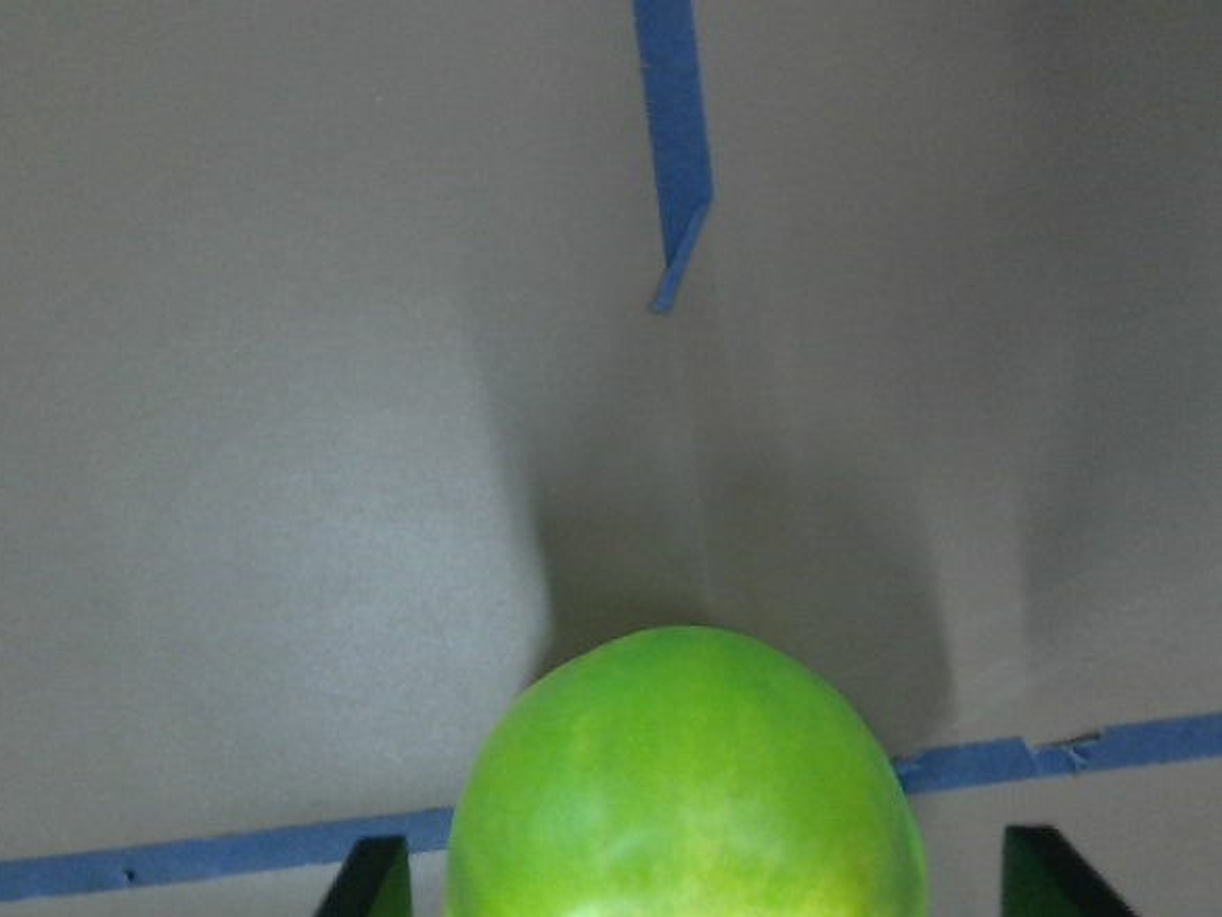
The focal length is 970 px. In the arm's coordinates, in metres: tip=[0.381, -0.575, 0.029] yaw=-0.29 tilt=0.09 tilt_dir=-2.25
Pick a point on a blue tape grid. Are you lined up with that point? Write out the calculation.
Blue tape grid: pixel (668, 32)
Spot straight below the gripper: (699, 853)
Gap right in the picture ≈ -0.002 m
Gap up in the picture ≈ 0.134 m
Picture right, in the arm's axes = (cos(yaw), sin(yaw)) = (cos(-0.29), sin(-0.29)) = (0.958, -0.286)
Picture up, in the arm's axes = (-sin(yaw), cos(yaw)) = (0.286, 0.958)
Move = gap right * picture right + gap up * picture up = -0.002 * (0.958, -0.286) + 0.134 * (0.286, 0.958) = (0.036, 0.129) m
New position = tip + move = (0.381, -0.575) + (0.036, 0.129) = (0.417, -0.446) m
Distance to move = sqrt(0.036^2 + 0.129^2) = 0.134 m
Lined up (within 0.02 m)? 0.134 >= 0.02, so no
